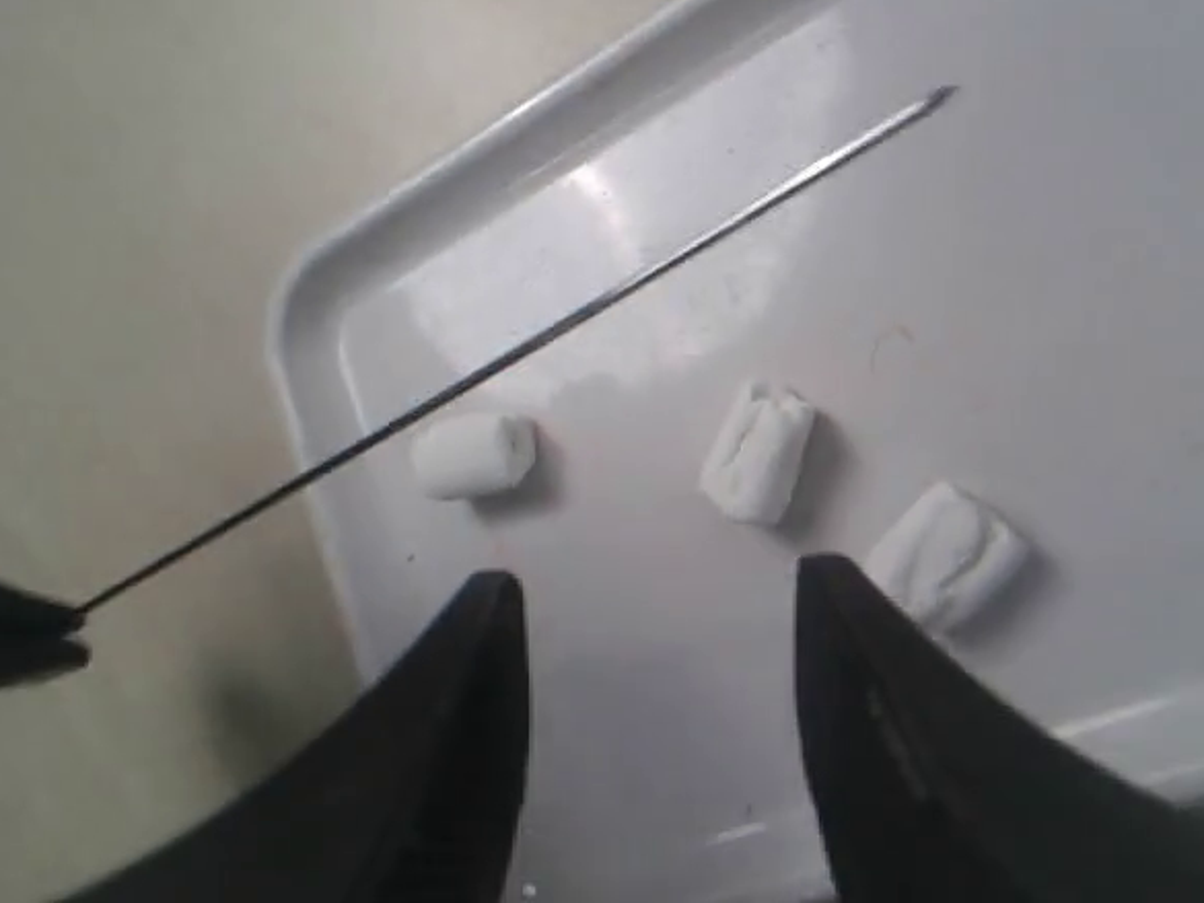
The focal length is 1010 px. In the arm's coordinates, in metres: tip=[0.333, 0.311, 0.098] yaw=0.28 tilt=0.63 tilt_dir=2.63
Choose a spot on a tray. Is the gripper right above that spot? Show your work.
Tray: pixel (1044, 307)
Going straight down, the gripper lands at: (878, 558)
Error right in the picture ≈ 0.034 m
Error up in the picture ≈ 0.053 m
Picture right, in the arm's axes = (cos(yaw), sin(yaw)) = (cos(0.28), sin(0.28)) = (0.961, 0.276)
Picture up, in the arm's axes = (-sin(yaw), cos(yaw)) = (-0.276, 0.961)
Move = error right · picture right + error up · picture up = 0.034 · (0.961, 0.276) + 0.053 · (-0.276, 0.961) = (0.018, 0.060) m
Target = tip + move = (0.333, 0.311) + (0.018, 0.060) = (0.351, 0.371) m
Length of the move = √(0.018² + 0.060²) = 0.063 m
Lined up (within 0.02 m)? 0.063 ≥ 0.02, so no
